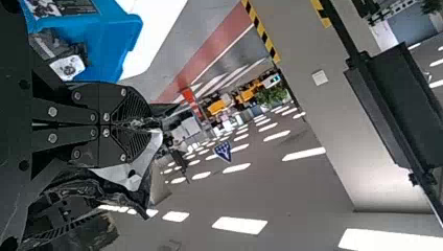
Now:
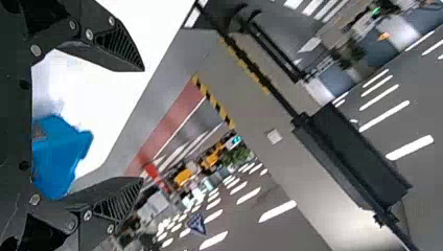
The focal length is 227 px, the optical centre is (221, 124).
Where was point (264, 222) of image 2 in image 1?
[288, 161]
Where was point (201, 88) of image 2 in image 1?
[250, 12]
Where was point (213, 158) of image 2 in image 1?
[249, 94]
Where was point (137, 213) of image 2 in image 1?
[171, 133]
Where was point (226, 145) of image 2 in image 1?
[263, 83]
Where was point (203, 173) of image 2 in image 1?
[235, 107]
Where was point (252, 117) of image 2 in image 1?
[300, 53]
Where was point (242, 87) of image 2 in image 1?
[297, 16]
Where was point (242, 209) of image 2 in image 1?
[268, 147]
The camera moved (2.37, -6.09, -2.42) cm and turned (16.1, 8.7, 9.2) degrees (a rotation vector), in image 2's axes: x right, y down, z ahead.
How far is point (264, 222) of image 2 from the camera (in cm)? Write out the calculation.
Match in image 1: (288, 161)
Lens distortion: small
With the camera's turn undone = (288, 161) rotated by (-16.1, -8.7, -9.2) degrees = (266, 219)
Parallax in y = 219 - 222 = -3 px, too small to triangulate
Depth ~ 451.9 cm
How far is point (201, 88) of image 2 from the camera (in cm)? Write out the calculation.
Match in image 1: (250, 12)
Lens distortion: small
With the camera's turn undone = (250, 12) rotated by (-16.1, -8.7, -9.2) degrees = (203, 83)
Parallax in y = 83 - 88 = -5 px, too small to triangulate
Depth ~ 271.5 cm
